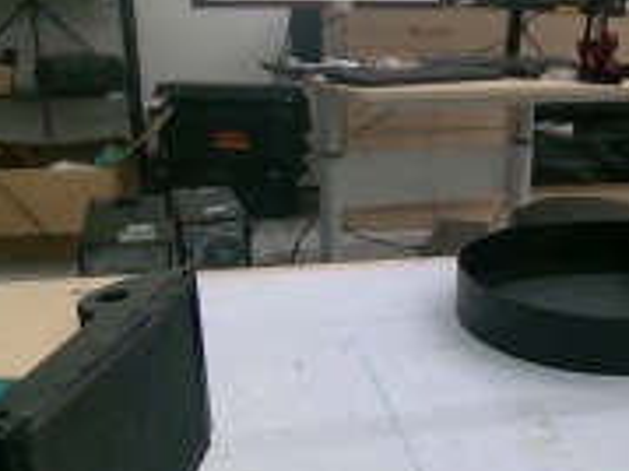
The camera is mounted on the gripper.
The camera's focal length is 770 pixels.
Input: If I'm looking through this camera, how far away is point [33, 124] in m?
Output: 3.11
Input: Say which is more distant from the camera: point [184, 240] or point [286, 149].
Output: point [286, 149]
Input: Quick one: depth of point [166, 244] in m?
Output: 1.57
